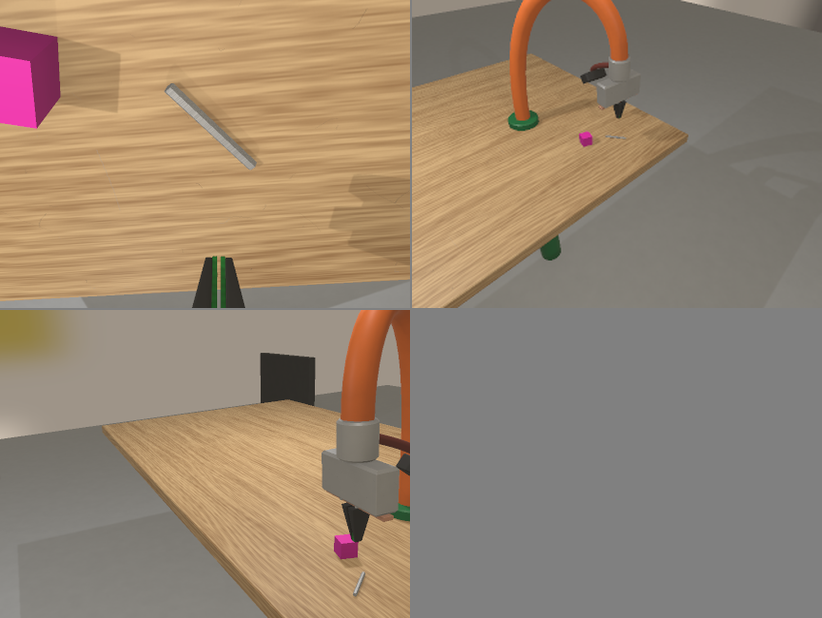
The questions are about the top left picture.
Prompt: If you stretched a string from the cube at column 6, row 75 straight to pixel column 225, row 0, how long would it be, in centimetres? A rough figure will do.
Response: about 9 cm

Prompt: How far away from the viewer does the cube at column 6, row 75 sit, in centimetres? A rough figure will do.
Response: about 13 cm

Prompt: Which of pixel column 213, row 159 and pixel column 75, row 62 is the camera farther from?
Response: pixel column 213, row 159

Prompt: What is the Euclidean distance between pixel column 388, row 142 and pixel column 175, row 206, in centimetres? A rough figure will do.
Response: about 12 cm

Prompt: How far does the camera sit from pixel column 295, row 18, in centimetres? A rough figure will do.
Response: about 14 cm

